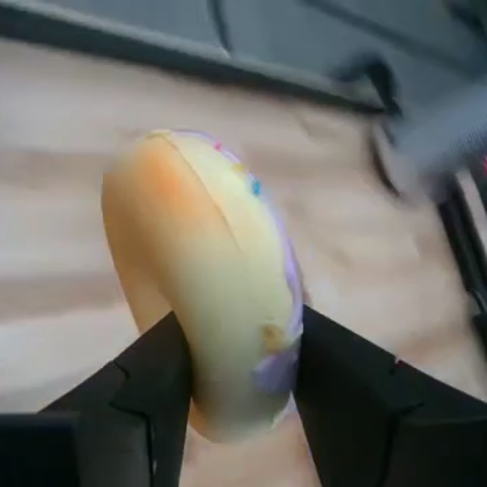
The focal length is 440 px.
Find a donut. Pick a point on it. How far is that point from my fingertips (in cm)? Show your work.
Where the fingertips would meet: at (243, 324), depth ≈ 11.0 cm
Donut: at (207, 276), depth ≈ 8.4 cm
Ahead = object depth - fingertip depth = 8.4 - 11.0 = -2.6 cm
Right of the fingertips ≈ -0.9 cm
Down from the fingertips ≈ -1.4 cm
Straight-line distance = √(ahead² + right² + down²) = √((-2.6)² + (-0.9)² + (-1.4)²) = 3.1 cm
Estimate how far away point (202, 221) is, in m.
0.09
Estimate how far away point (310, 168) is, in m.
0.55
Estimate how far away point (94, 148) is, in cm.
37.2
